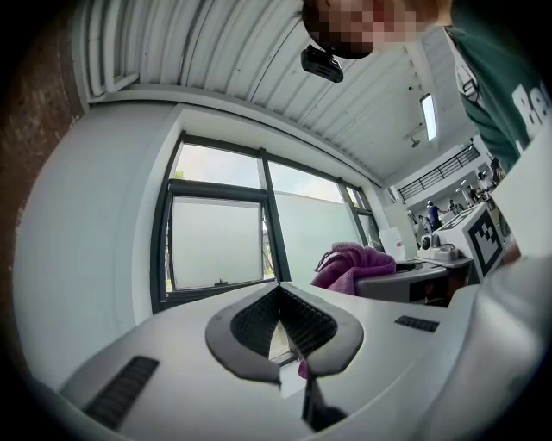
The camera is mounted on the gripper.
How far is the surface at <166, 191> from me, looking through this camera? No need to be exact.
75 cm.
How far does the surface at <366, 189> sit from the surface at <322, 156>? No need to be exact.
174 cm.
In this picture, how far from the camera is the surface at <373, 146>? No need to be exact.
192 cm.
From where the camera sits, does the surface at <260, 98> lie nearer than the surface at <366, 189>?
Yes.
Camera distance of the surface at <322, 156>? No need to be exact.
171 cm.
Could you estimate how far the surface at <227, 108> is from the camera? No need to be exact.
97 cm.
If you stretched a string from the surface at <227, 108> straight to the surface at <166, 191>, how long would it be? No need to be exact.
94 cm.
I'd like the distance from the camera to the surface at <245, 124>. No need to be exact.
110 cm.
